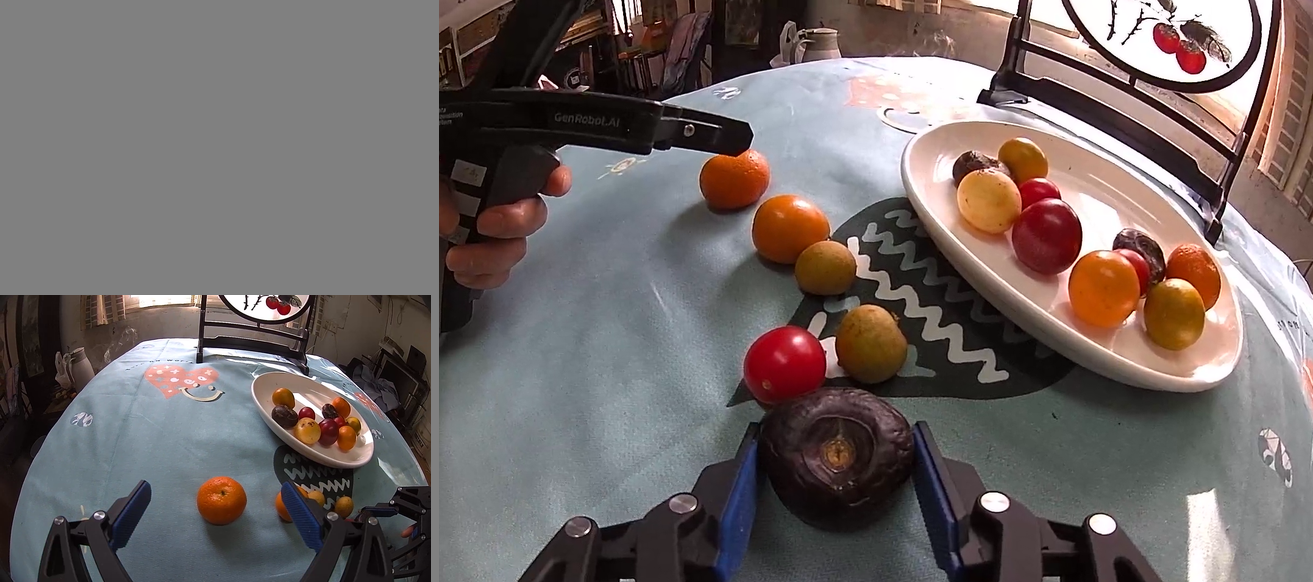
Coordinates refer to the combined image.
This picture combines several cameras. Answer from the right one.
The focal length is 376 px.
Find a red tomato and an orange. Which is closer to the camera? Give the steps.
Red tomato: at (786, 365), depth ≈ 12.2 cm
Orange: at (789, 228), depth ≈ 16.9 cm
Compare the depths: 12.2 < 16.9
Answer: red tomato
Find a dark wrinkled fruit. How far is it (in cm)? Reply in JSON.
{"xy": [837, 461], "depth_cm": 10.3}
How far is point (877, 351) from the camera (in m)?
0.133
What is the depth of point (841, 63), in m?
0.455
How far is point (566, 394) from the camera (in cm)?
13.4
